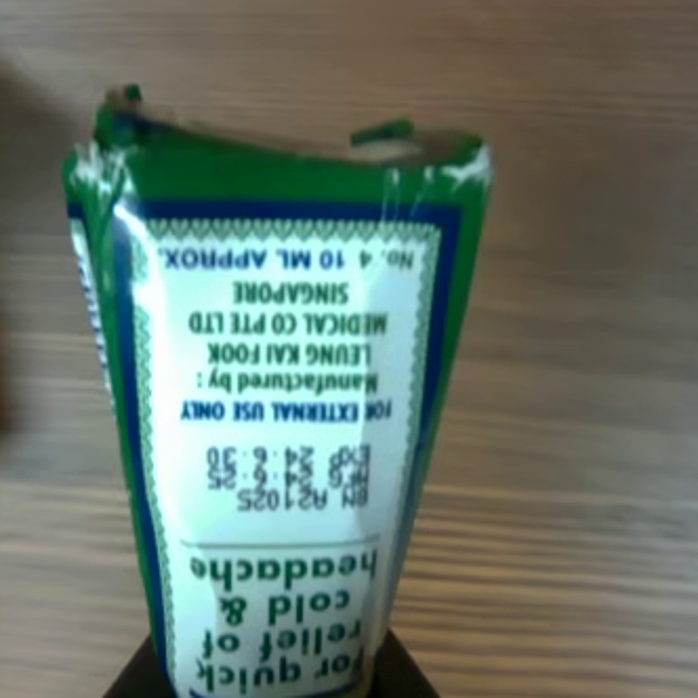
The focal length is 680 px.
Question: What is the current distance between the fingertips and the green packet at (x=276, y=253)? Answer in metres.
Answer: Approximately 0.059 metres.

